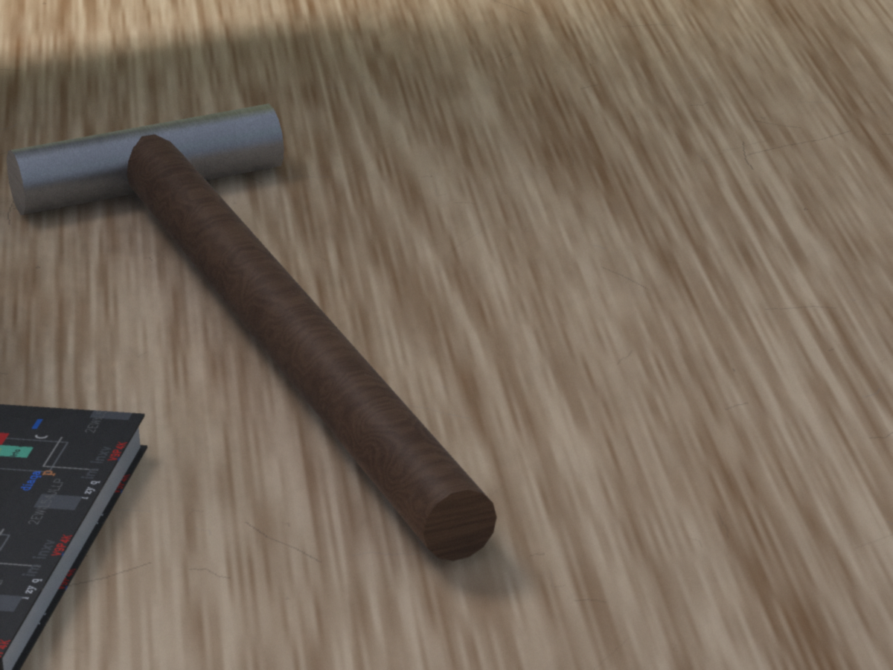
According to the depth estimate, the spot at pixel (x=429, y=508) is 861 millimeters from the camera.
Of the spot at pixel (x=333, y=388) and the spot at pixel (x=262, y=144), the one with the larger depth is the spot at pixel (x=262, y=144).
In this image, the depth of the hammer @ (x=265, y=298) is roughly 992 millimeters.
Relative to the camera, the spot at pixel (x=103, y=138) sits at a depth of 1122 millimeters.
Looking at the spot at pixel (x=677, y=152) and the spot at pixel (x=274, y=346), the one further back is the spot at pixel (x=677, y=152).
